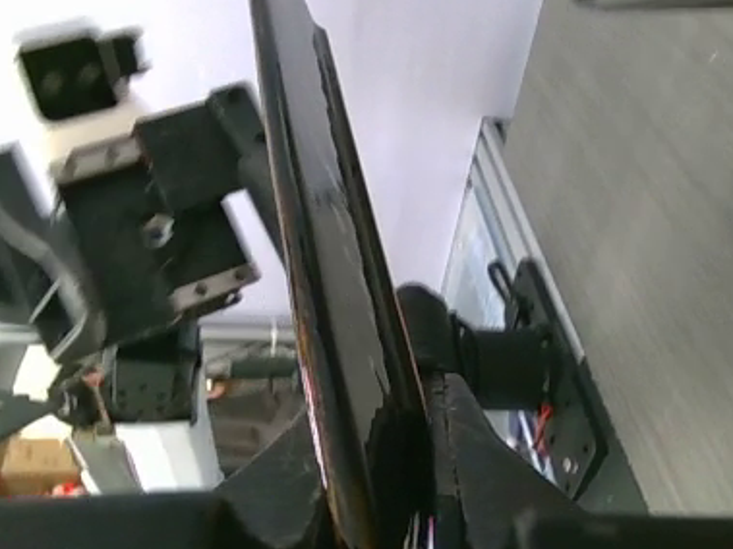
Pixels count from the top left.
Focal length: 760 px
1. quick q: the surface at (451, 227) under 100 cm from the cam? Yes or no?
yes
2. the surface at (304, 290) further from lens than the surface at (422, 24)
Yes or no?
no
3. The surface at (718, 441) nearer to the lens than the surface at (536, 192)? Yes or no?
yes
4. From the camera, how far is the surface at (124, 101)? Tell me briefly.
Its depth is about 39.4 cm.
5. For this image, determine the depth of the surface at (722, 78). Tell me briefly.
36.4 cm or so.
